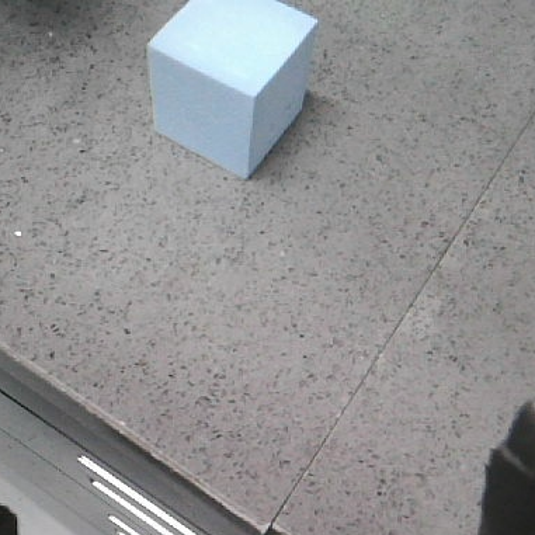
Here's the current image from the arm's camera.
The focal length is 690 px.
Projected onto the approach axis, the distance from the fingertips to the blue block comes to 9.4 inches.
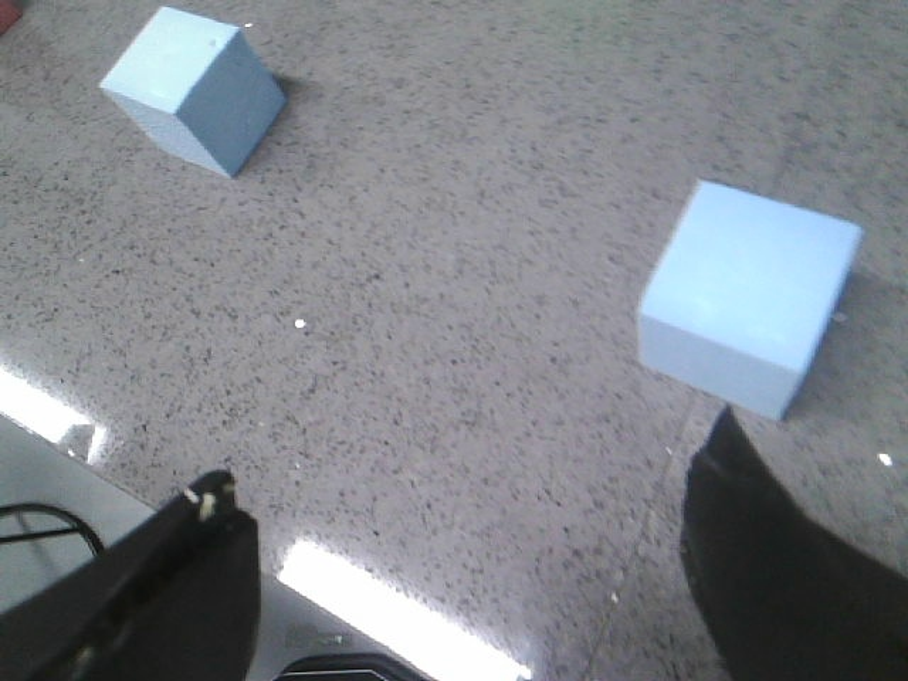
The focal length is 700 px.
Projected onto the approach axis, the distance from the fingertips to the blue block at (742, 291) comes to 5.7 inches.
